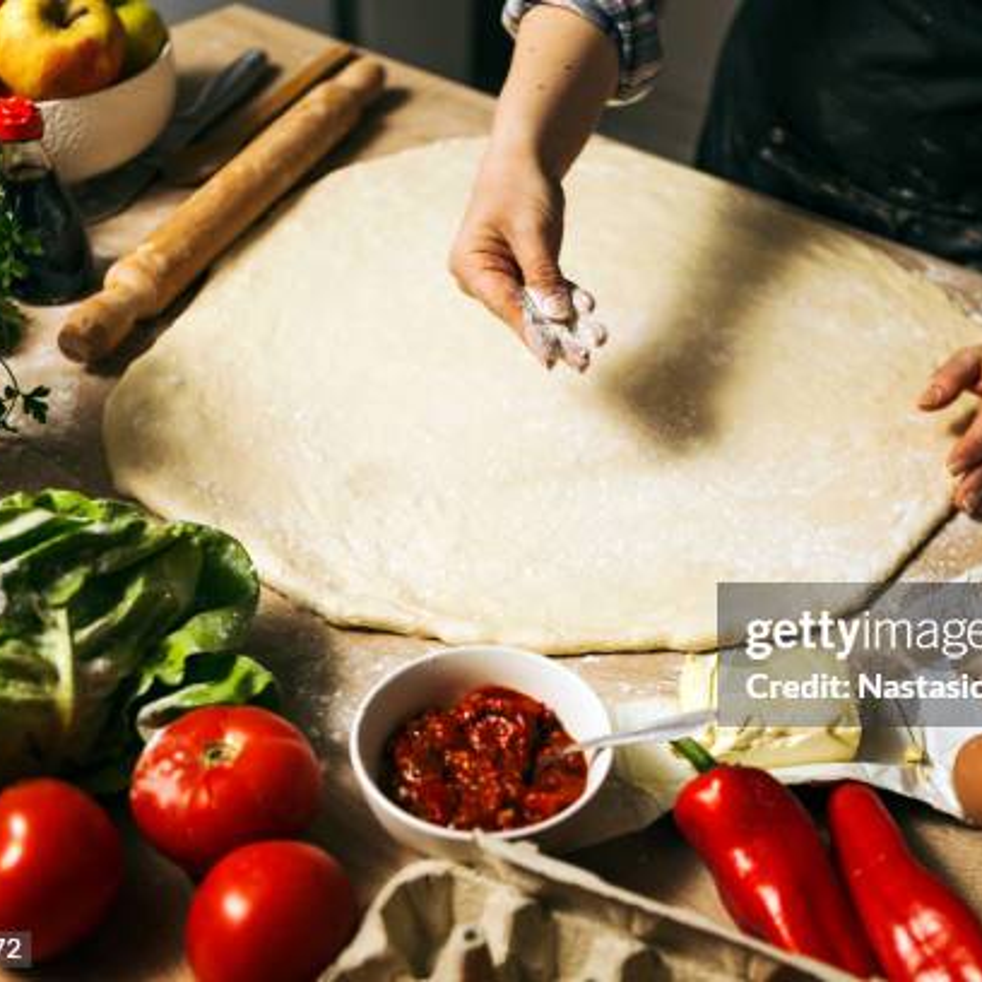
Looking through the camera, the white bowl with tomato sauce at (446, 694) is about 97.8 cm away.
The straight-line distance between the red tomato at (225, 783) and the red bell pepper at (768, 862) is 25.1 cm.
The photo places the glass bottle at (42, 208) at a depth of 122.3 cm.
Of the wooden rolling pin at (217, 213) and the red bell pepper at (768, 862), the camera is closer to the red bell pepper.
Along the camera's viewing axis, the pizza dough at (523, 451) is 116.1 cm out.
From the lens, pixel (764, 598) is about 108.8 cm away.
The actual distance between pixel (889, 42) and the glass bottle at (42, 208) is close to 57.5 cm.
Seen from the camera, the red tomato at (225, 783) lies at a depth of 90.1 cm.
